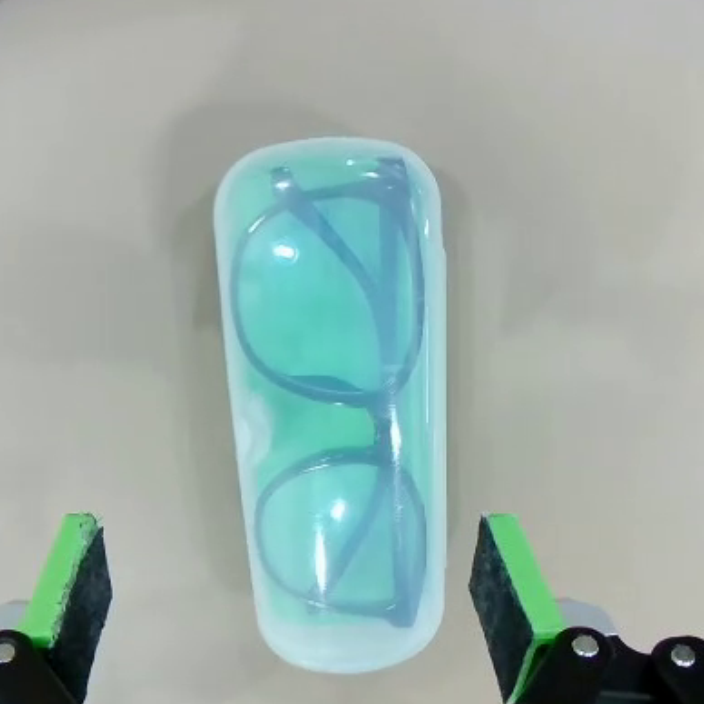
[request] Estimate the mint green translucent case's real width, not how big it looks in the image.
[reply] 0.061 meters
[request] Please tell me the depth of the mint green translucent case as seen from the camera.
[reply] 0.177 meters
